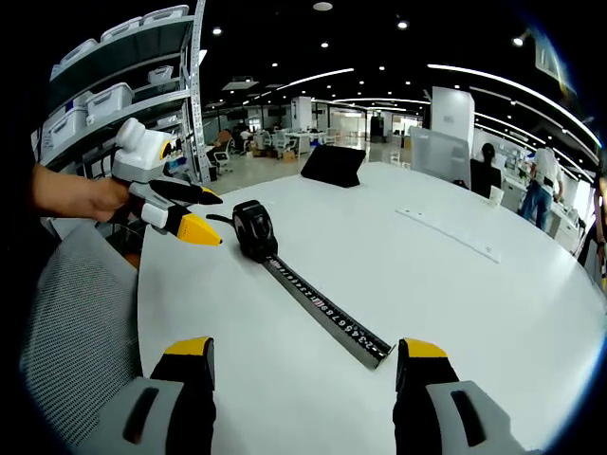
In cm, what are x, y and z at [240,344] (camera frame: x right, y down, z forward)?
(-7.8, 12.1, 20.3)

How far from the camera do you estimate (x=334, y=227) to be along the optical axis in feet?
1.402

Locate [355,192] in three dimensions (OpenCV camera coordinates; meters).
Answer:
(0.151, -0.151, 0.608)

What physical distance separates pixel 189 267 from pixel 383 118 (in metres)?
6.052

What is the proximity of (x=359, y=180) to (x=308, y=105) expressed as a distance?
18.488ft

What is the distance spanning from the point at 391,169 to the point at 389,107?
17.728ft

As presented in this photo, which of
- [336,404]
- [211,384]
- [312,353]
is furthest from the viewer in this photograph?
[312,353]

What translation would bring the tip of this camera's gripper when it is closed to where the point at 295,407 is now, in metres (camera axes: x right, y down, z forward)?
(-0.015, 0.092, 0.013)

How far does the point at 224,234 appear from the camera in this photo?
42.5 cm

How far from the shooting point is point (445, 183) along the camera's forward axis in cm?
75.9

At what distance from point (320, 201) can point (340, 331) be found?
16.10 inches

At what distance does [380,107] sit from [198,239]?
626.5 cm

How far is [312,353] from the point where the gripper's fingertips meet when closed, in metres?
0.091

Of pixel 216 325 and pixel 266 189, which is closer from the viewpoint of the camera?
pixel 216 325

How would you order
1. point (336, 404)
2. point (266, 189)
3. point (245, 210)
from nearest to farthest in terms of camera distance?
point (336, 404), point (245, 210), point (266, 189)

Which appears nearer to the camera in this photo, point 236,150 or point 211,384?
point 211,384

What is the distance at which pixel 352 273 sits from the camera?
0.299 meters

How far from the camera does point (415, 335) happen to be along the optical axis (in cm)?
19.7

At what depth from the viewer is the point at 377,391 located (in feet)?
0.484

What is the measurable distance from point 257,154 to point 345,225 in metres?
5.536

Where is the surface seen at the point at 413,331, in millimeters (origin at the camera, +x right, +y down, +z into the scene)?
(130, 110, 202)

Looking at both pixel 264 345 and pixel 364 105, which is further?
pixel 364 105

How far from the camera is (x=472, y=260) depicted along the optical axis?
29.9 cm

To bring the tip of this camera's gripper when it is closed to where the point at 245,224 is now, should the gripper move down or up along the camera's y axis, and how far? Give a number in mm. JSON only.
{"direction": "up", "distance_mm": 89}

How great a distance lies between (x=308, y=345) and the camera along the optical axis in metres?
0.202

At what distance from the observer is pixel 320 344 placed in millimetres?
203

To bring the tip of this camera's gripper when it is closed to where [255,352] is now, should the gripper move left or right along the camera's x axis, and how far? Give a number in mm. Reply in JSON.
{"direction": "left", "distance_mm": 62}
